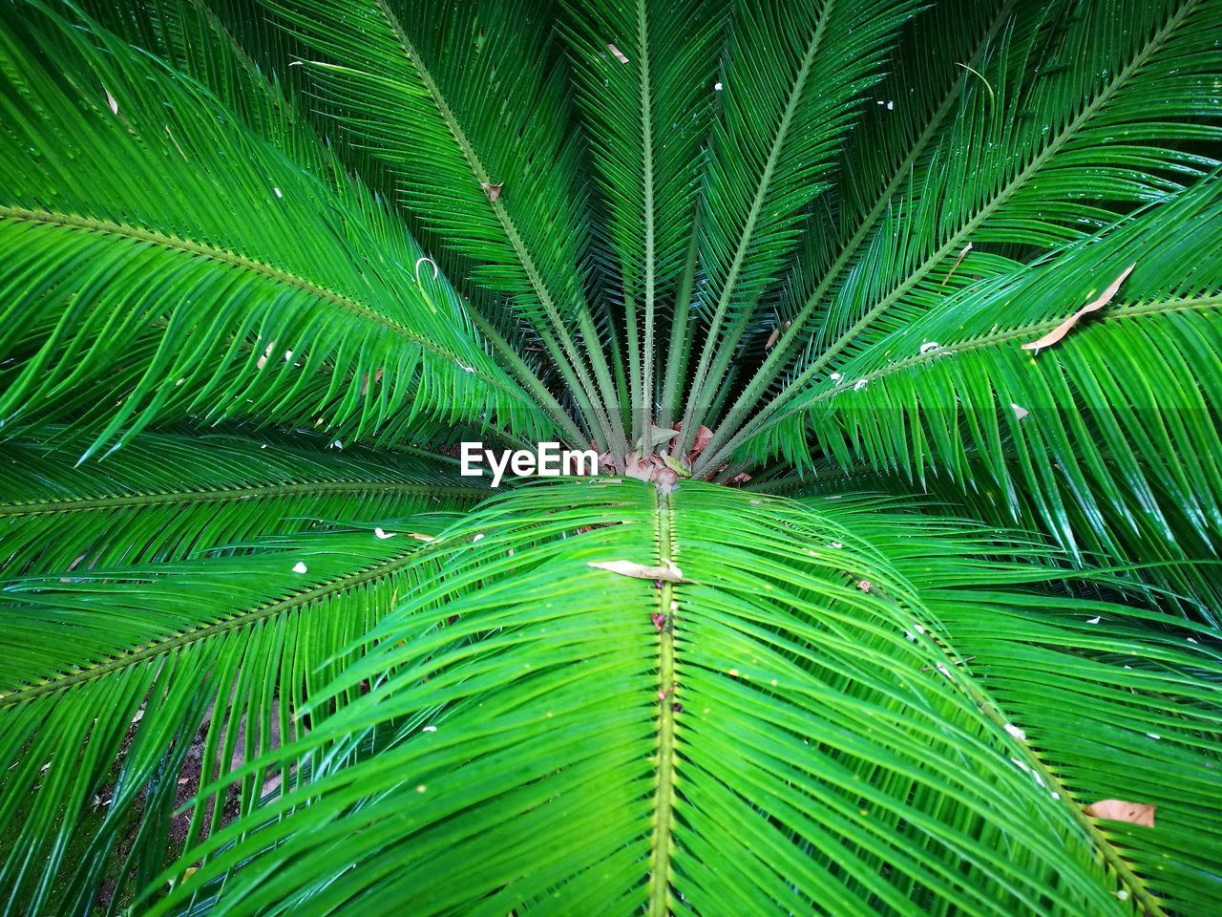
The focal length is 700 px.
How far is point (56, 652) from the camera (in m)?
0.425
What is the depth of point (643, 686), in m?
0.352
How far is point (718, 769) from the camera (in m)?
0.330
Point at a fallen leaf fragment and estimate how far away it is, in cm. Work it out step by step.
Pixel: (1081, 313)
Edges: (1023, 349), (1135, 266)
Size in pixels = √((1135 − 1023)² + (349 − 266)²) = 139 px
Actual size ≈ 9.5 cm
Distance from the camera = focal length × actual size / size in pixels = 700 × 9.5 / 139 = 47.8 cm
